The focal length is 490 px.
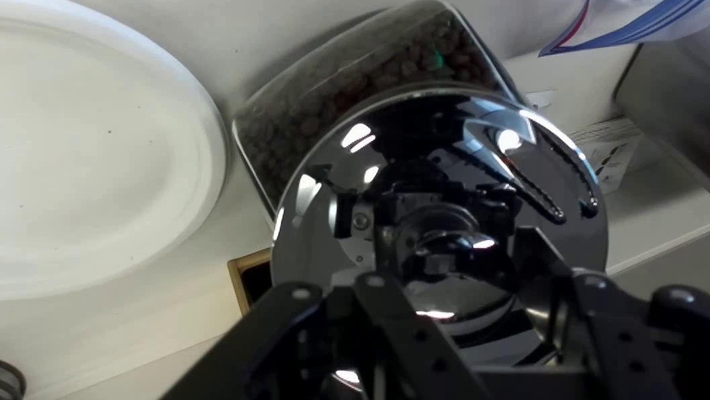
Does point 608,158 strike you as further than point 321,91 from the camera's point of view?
Yes

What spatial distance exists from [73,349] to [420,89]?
424 millimetres

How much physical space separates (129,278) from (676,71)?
0.49 m

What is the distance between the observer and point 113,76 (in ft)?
0.87

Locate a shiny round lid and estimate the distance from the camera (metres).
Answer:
(440, 157), 0.182 metres

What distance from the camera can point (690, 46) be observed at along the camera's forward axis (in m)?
0.40

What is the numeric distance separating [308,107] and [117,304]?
29.2 centimetres

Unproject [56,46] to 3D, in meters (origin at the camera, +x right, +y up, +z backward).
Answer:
(-0.144, 0.074, -0.241)

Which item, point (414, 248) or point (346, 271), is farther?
point (346, 271)

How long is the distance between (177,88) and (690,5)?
283 millimetres

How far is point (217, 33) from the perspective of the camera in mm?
275

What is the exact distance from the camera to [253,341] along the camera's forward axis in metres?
0.10

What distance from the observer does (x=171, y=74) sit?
26.2cm

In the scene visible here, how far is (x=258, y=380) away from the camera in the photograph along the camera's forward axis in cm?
9.1

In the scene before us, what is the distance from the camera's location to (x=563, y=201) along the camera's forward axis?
184mm

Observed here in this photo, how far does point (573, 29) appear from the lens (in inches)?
12.58

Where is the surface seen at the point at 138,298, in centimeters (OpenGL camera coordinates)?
(-18.6, -8.5, -42.6)

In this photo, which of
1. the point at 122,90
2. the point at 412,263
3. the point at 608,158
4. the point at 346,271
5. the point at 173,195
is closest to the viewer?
the point at 412,263
